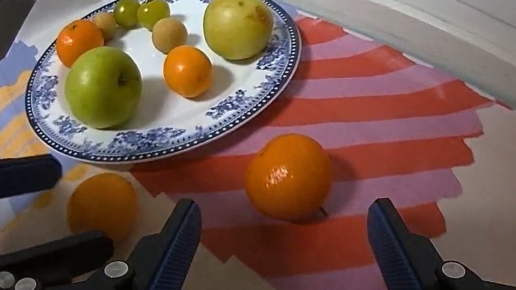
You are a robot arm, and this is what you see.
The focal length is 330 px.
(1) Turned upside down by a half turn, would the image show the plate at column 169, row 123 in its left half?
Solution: no
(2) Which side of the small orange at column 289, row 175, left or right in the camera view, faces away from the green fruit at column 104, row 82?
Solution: right
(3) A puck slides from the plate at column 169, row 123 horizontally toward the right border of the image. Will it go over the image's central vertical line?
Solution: yes
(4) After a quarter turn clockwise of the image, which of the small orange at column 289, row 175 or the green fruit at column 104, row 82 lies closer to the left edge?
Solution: the small orange
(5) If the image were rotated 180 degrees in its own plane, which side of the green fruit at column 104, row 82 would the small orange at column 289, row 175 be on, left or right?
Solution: left
